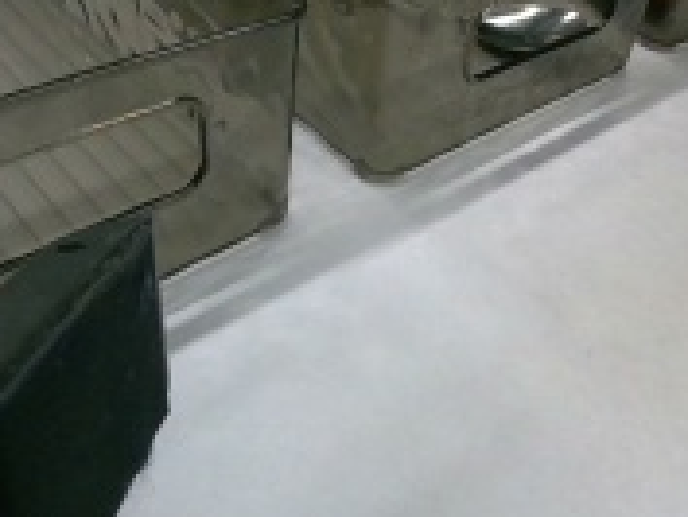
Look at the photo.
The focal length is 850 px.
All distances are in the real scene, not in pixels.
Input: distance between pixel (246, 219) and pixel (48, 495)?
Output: 19.0 cm.
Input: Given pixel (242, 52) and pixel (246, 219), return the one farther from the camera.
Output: Pixel (246, 219).
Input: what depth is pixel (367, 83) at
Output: 26.7 cm.
